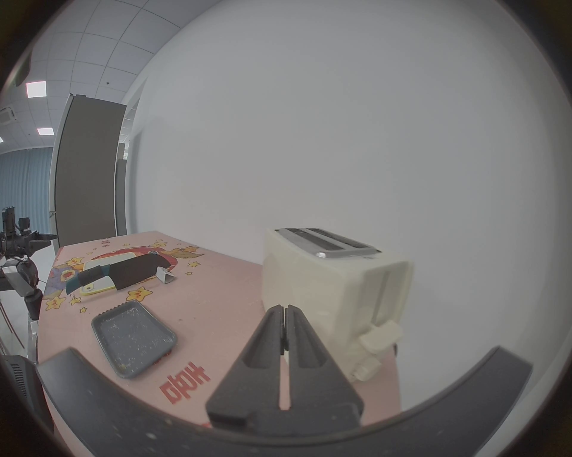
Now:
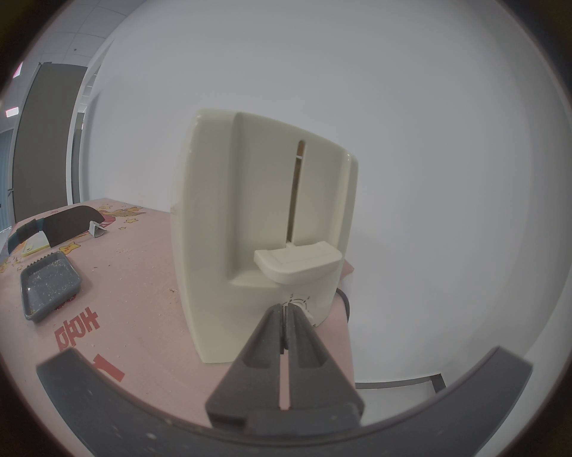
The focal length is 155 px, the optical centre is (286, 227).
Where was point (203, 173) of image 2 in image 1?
[346, 311]
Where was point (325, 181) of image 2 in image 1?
[395, 286]
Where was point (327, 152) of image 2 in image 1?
[399, 270]
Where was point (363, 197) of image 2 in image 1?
[407, 248]
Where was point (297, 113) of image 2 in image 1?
[347, 173]
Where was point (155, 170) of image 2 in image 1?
[211, 216]
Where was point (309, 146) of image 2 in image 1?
[390, 272]
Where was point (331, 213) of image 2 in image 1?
[396, 301]
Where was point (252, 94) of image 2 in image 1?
[303, 154]
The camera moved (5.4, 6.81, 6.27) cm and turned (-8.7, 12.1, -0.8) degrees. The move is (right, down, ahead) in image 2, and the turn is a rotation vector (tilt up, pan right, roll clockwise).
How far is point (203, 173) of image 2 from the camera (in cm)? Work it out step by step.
Same point in image 1: (346, 311)
Lens distortion: too large to triangulate
Estimated depth ≈ 5.6 cm
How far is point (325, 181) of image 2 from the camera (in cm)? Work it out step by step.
Same point in image 1: (395, 286)
Lens distortion: too large to triangulate
Estimated depth ≈ 9.5 cm
